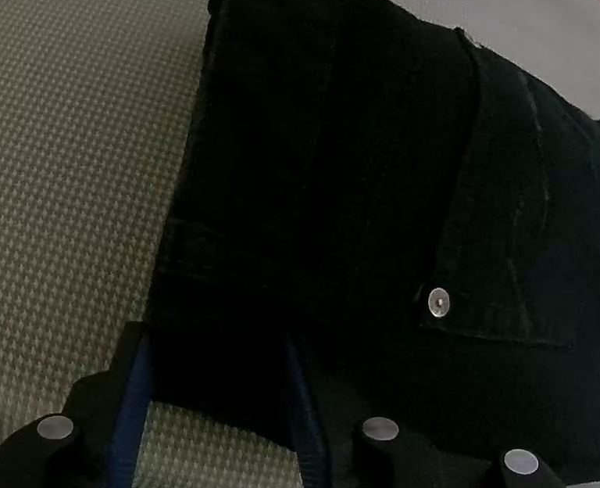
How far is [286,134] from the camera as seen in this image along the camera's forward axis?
0.138 metres

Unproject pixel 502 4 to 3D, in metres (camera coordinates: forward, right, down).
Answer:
(0.315, 0.164, -0.177)

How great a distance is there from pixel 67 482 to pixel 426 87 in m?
0.160

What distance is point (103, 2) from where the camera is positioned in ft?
0.577

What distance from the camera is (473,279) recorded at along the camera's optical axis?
155 mm

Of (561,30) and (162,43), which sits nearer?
(162,43)

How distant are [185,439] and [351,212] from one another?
0.085m

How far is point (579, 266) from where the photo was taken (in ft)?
0.598

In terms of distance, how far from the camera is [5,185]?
0.446 feet

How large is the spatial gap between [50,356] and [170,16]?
0.484 ft

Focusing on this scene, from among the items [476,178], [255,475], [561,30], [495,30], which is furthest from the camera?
[561,30]

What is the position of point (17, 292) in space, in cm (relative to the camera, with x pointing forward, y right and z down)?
(12.8, -8.5, 1.6)

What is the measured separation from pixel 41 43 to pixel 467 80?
168 mm

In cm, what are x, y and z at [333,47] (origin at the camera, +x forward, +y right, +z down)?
(15.0, 1.3, -6.4)

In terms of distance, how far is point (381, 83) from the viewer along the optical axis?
15.8cm

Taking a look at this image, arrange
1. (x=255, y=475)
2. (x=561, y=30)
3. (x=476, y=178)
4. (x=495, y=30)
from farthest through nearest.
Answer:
(x=561, y=30), (x=495, y=30), (x=476, y=178), (x=255, y=475)

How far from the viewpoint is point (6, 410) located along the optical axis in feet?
0.382

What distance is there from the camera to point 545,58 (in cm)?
31.0

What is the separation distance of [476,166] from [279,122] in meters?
0.074

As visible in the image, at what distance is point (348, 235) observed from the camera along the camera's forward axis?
145 mm

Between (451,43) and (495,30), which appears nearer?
(451,43)
